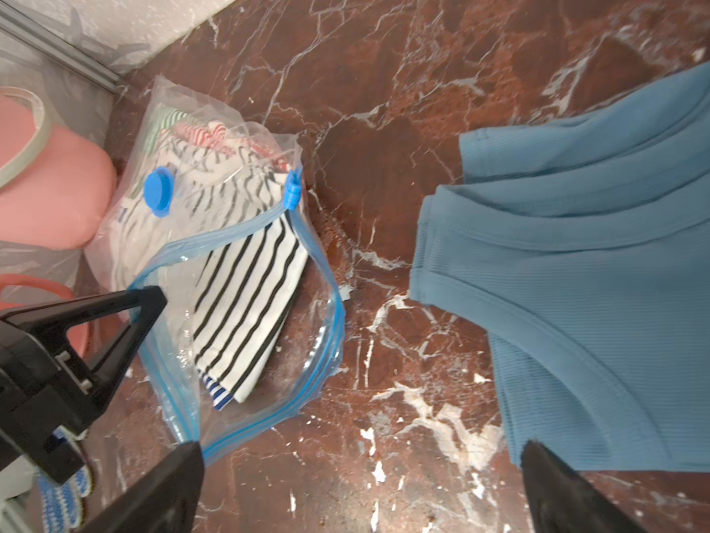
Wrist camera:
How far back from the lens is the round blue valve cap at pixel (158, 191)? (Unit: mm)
Around 354 millimeters.
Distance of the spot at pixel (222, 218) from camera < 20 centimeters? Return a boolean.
false
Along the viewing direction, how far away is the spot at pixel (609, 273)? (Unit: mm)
168 millimeters or so.
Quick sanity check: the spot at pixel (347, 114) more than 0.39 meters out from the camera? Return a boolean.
false
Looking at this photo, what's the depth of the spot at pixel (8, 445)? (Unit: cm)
The camera is 15.3 centimeters from the spot at pixel (8, 445).
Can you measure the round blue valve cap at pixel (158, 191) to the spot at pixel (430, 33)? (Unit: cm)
About 30.6 centimeters apart.
